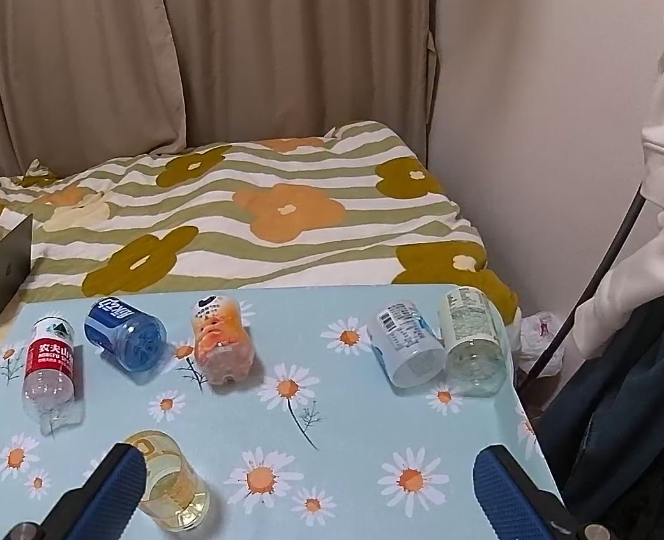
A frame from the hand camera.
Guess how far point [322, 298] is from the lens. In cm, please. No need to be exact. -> About 50 cm
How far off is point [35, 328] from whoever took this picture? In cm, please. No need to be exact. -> About 37 cm
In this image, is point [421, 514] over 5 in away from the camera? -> Yes
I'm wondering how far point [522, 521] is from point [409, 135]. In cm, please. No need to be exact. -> About 165 cm
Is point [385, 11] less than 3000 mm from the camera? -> Yes
